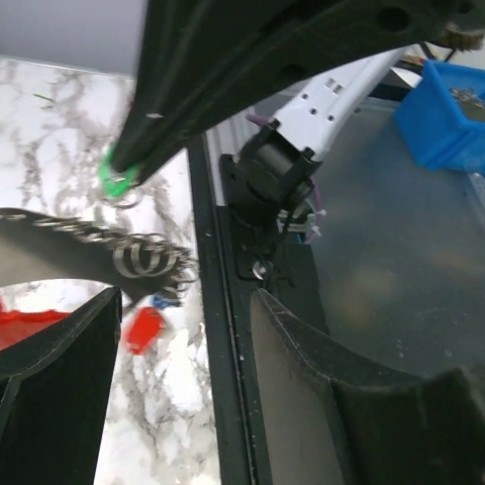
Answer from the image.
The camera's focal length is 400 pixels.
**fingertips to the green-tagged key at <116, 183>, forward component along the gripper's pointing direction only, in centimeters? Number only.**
4.1

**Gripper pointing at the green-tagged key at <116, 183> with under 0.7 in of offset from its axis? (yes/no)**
no

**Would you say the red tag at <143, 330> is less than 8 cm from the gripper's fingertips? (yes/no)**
no

